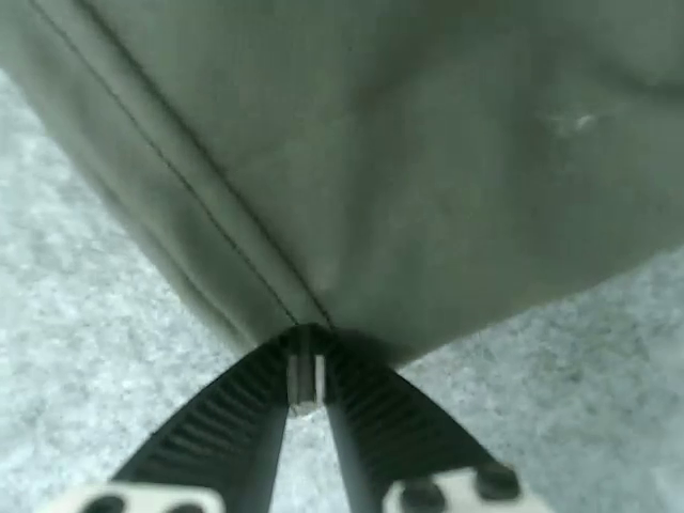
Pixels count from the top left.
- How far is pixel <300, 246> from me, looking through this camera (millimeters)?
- I'd say 113 mm.
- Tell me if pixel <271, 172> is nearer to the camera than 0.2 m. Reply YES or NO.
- YES
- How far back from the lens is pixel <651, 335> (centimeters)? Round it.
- Around 13 cm.
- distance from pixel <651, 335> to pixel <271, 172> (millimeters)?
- Looks like 108 mm.
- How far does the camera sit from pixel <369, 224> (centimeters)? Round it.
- Somewhere near 11 cm.
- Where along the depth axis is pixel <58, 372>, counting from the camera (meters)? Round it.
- Pixel <58, 372> sits about 0.13 m away.
